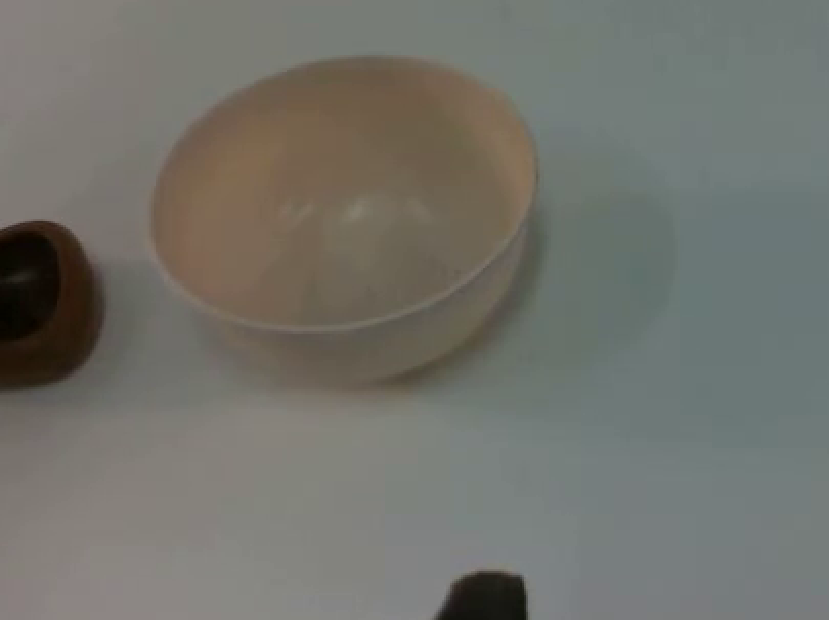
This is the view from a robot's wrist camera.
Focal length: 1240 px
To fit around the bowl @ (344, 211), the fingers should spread 140 mm.
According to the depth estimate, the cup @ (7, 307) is 514 mm from the camera.
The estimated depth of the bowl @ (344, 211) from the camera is 543 mm.
